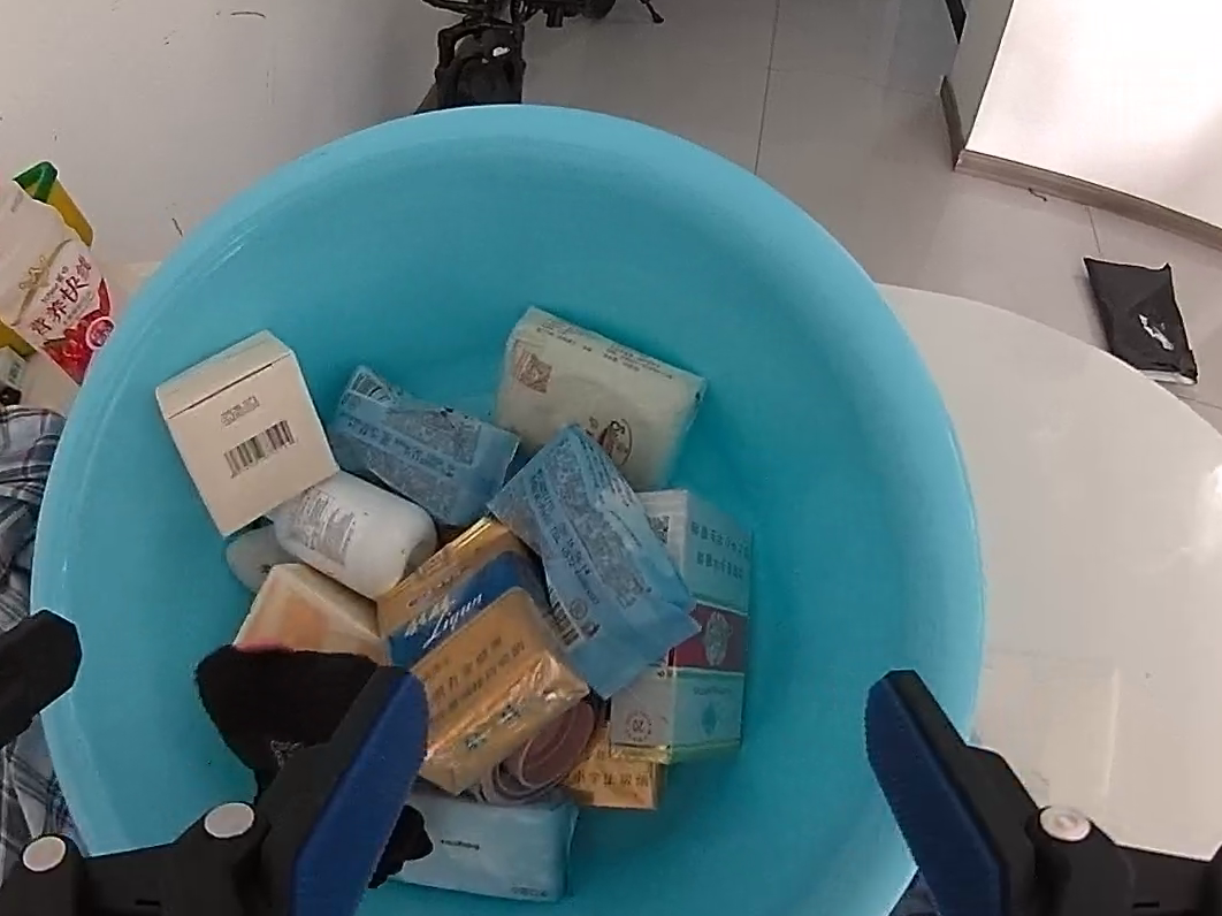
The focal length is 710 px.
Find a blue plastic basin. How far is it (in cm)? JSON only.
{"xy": [398, 251], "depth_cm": 23.3}
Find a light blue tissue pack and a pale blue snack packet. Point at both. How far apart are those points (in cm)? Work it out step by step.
Light blue tissue pack: pixel (487, 848), depth: about 22.5 cm
Pale blue snack packet: pixel (621, 604), depth: about 20.1 cm
Offset in the image plane: about 10.7 cm
Depth offset = 22.5 - 20.1 = 2.4 cm
Distance = sqrt(offset in the image plane^2 + depth offset^2) = sqrt(10.7^2 + 2.4^2) = 11.0 cm
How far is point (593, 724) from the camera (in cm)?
23.7
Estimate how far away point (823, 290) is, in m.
0.177
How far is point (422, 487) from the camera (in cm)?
25.3
